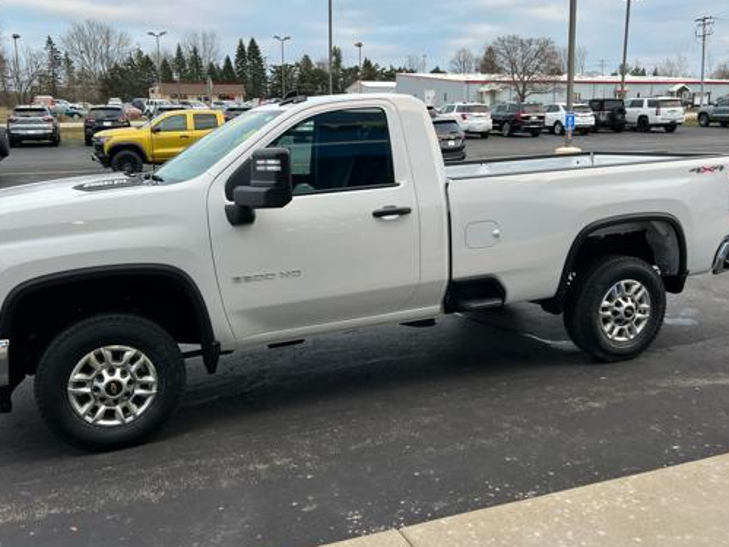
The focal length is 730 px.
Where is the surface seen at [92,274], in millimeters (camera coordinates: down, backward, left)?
(4, -3827, 1433)

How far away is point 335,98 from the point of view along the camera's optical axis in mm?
4508

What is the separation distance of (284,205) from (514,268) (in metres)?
1.81

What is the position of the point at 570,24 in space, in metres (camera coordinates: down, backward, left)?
(-7.72, -22.57, -6.38)

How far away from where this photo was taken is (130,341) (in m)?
4.00

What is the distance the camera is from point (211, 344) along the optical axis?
4215mm

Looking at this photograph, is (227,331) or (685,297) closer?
(227,331)

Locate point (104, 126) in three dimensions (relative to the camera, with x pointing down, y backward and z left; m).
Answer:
(-6.48, -31.88, 11.47)

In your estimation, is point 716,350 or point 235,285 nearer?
point 235,285

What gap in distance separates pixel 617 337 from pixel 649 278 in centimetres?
49

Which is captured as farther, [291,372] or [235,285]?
[291,372]

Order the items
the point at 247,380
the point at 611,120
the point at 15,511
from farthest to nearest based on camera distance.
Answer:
1. the point at 611,120
2. the point at 247,380
3. the point at 15,511

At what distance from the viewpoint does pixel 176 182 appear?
4.19 meters

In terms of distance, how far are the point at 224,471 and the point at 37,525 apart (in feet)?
3.05

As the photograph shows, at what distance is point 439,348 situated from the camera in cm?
597

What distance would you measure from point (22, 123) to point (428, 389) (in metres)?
32.9

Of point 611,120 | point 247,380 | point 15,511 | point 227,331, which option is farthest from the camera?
point 611,120

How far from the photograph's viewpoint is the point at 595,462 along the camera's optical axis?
3920mm

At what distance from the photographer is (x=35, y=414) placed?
4761 millimetres

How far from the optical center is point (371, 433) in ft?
14.2

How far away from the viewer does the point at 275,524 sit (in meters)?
3.38

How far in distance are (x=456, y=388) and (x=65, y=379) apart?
2545 mm

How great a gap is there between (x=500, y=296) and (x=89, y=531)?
115 inches
